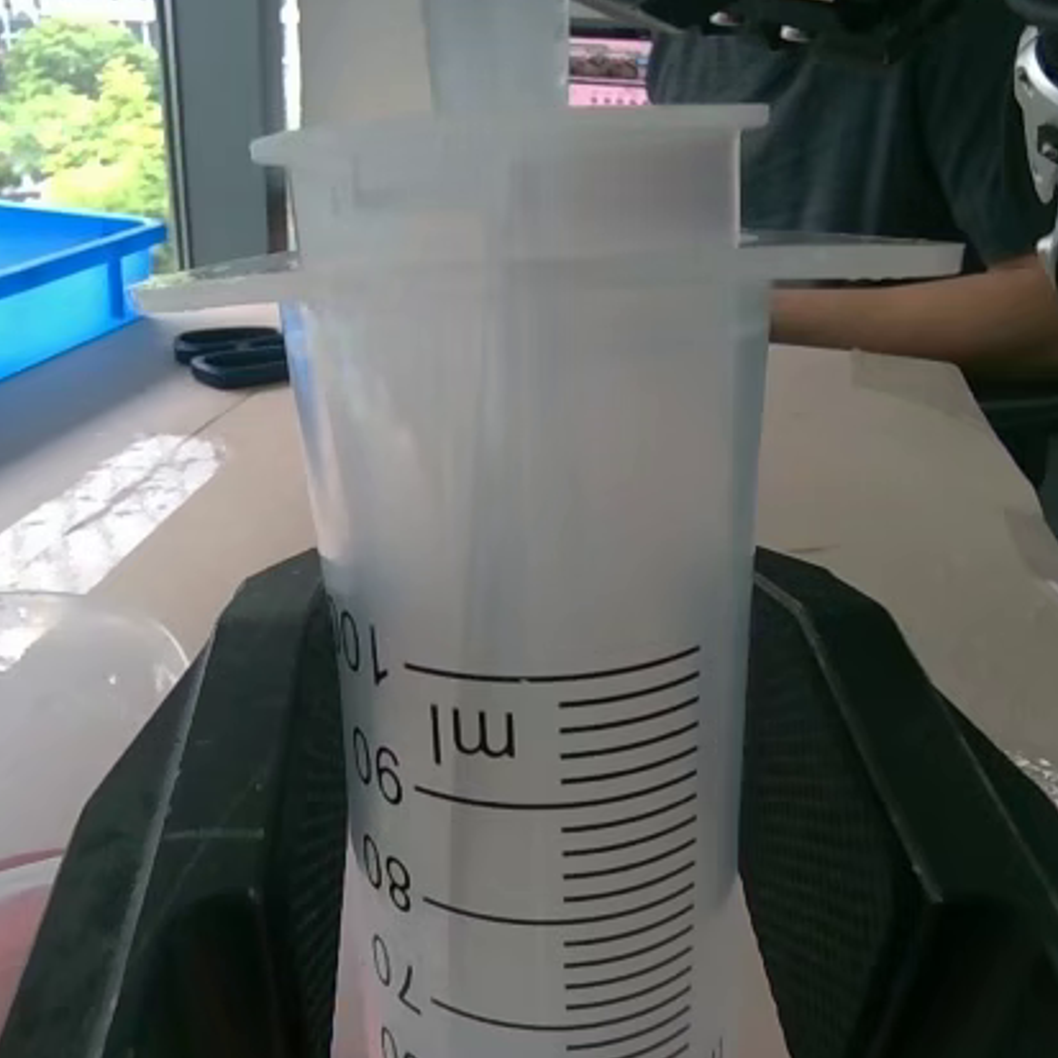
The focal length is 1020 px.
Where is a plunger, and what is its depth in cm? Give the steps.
Pixel: (493, 6)
Endpoints: (424, 8), (567, 2)
Size in the image = sqrt((567 - 424)^2 + (8 - 2)^2) = 143 px
Real size ≈ 1.0 cm
Distance = focal length * real size / size in the image = 1020 * 1.0 / 143 = 7.1 cm
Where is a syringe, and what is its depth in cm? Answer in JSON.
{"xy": [513, 669], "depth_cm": 7.5}
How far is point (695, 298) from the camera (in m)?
0.07
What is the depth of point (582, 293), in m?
0.07
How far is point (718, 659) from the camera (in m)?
0.08
